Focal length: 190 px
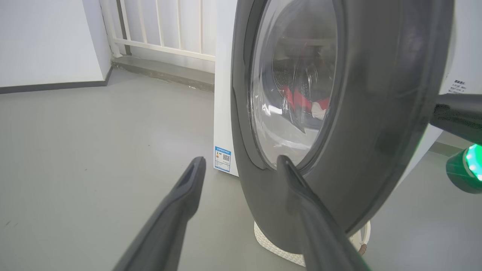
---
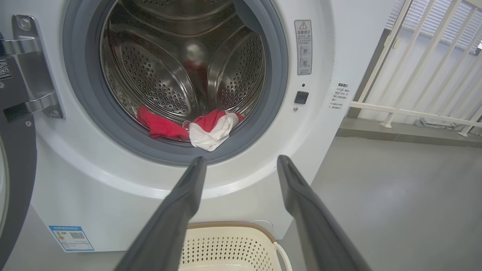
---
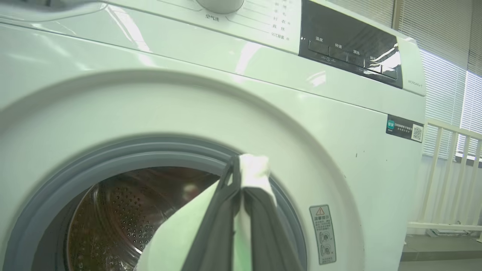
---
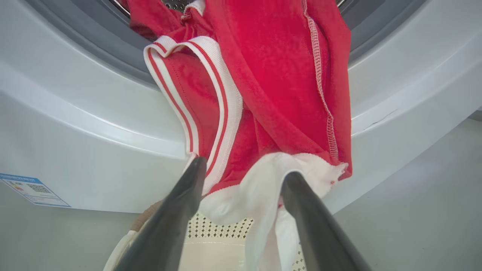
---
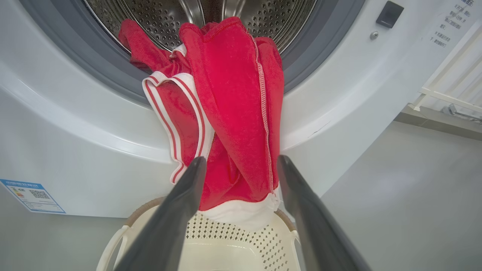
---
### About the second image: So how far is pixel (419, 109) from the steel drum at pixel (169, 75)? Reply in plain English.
A straight line from pixel (419, 109) to the steel drum at pixel (169, 75) would be 186.3 cm long.

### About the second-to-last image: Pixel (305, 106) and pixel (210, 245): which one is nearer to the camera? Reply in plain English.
Depth-wise, of pixel (305, 106) and pixel (210, 245), the nearer is pixel (305, 106).

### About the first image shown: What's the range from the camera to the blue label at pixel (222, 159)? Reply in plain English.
The blue label at pixel (222, 159) appears at a camera distance of 69.2 cm.

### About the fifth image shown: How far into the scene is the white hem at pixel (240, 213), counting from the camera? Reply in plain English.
The white hem at pixel (240, 213) appears at a camera distance of 26.8 cm.

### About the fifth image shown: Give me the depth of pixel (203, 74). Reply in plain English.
The photo places pixel (203, 74) at a depth of 20.3 cm.

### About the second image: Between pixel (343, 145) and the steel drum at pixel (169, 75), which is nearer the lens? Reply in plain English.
Of the two, the steel drum at pixel (169, 75) and pixel (343, 145), the one nearest the camera is the steel drum at pixel (169, 75).

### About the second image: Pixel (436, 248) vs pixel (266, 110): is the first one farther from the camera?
yes

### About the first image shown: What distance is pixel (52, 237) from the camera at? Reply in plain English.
Seen from the camera, pixel (52, 237) lies at a depth of 47.9 cm.

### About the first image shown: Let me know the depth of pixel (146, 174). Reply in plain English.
Relative to the camera, pixel (146, 174) sits at a depth of 70.4 cm.

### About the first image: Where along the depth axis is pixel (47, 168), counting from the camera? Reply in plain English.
From the lens, pixel (47, 168) is about 67.2 cm away.

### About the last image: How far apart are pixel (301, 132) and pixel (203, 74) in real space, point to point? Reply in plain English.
Going straight from pixel (301, 132) to pixel (203, 74) covers 15.6 cm.

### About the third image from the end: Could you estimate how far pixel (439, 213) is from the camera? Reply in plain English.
Pixel (439, 213) lies at roughly 114.2 cm from the camera.

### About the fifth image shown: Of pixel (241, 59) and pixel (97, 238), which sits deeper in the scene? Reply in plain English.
When pixel (241, 59) and pixel (97, 238) are compared by camera distance, the farther is pixel (97, 238).

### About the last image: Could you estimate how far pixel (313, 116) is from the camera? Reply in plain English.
Along the camera's viewing axis, pixel (313, 116) is 25.0 cm out.

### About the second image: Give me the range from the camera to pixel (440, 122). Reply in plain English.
Along the camera's viewing axis, pixel (440, 122) is 150.0 cm out.

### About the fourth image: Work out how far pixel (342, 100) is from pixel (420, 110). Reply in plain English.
The segment joining pixel (342, 100) and pixel (420, 110) has a length of 10.8 cm.

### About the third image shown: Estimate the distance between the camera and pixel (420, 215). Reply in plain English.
The photo places pixel (420, 215) at a depth of 114.6 cm.

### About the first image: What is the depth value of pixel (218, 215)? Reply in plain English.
The camera is separated from pixel (218, 215) by 59.3 cm.

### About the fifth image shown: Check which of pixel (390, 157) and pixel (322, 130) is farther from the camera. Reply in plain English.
Of pixel (390, 157) and pixel (322, 130), the one with the larger depth is pixel (390, 157).

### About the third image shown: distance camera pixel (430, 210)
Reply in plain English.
Pixel (430, 210) appears at a camera distance of 113.1 cm.

